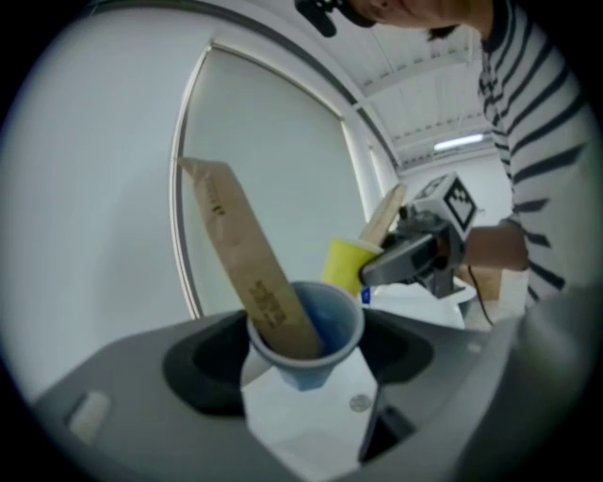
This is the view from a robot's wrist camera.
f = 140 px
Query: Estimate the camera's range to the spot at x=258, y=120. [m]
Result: 0.616 m.
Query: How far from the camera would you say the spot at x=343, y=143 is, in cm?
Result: 134.0 cm.
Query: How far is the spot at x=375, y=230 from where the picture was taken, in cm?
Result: 17.4 cm.
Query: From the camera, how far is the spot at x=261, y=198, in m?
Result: 0.589 m.
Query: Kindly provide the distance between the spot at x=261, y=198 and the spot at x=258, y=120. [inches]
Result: 18.5 in.
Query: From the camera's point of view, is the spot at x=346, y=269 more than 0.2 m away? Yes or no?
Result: No.
